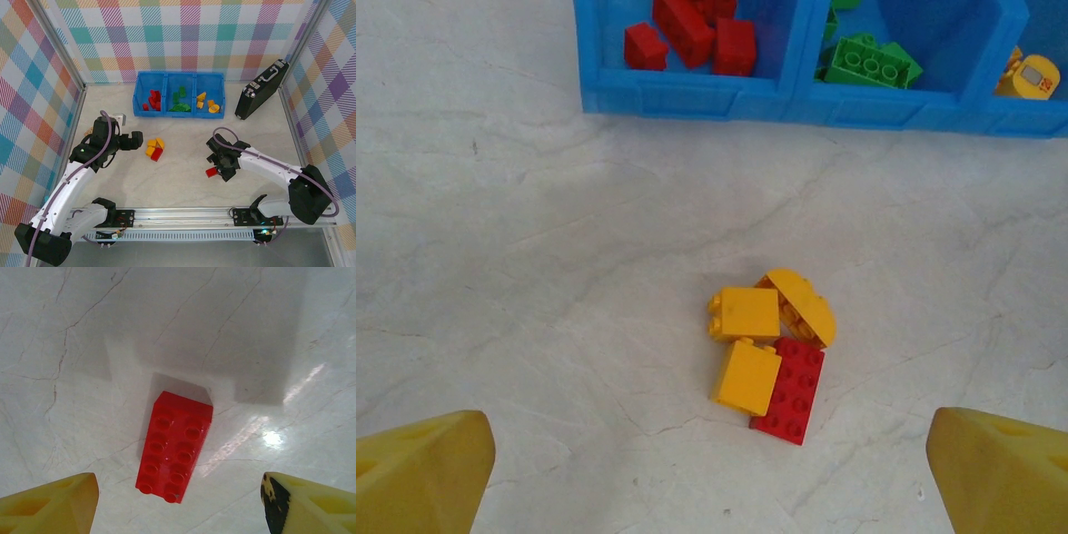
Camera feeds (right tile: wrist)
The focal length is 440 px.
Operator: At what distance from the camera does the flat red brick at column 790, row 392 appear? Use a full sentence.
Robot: In camera coordinates, the flat red brick at column 790, row 392 has a depth of 0.283 meters.
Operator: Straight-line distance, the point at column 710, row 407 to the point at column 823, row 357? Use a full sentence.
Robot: In the real scene, the point at column 710, row 407 and the point at column 823, row 357 are separated by 0.082 meters, point to point.
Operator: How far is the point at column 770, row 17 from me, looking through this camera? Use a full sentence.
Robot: Relative to the camera, the point at column 770, row 17 sits at a depth of 0.331 meters.
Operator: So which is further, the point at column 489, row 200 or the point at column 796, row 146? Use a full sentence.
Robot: Comparing the point at column 796, row 146 and the point at column 489, row 200, the more distant object is the point at column 796, row 146.
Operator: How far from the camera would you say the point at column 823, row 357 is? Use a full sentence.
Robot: The distance between the lens and the point at column 823, row 357 is 0.296 meters.
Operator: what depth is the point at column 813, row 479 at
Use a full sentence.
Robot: The image puts the point at column 813, row 479 at a depth of 0.288 meters.
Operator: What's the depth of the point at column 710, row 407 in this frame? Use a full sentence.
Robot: Looking through the camera, the point at column 710, row 407 is about 0.292 meters away.
